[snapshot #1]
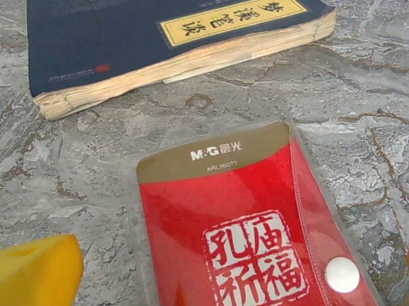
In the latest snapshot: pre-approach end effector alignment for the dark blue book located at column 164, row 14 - Left by 51 mm, then up by 45 mm
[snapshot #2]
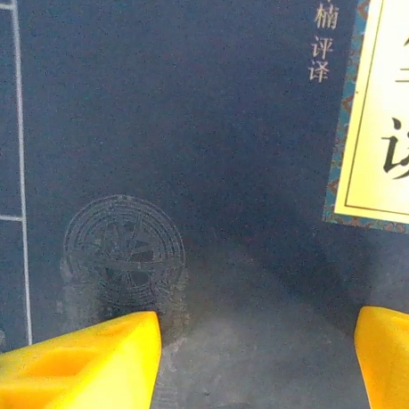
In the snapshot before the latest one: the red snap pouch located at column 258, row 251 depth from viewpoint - 132 mm
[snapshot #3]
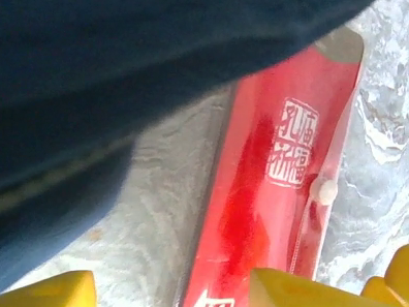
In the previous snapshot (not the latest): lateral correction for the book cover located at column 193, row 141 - Left
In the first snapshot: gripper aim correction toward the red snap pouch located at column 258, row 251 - Right by 6 mm, then down by 31 mm
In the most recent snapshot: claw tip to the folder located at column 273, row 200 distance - 89 mm
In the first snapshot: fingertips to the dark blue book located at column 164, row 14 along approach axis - 159 mm
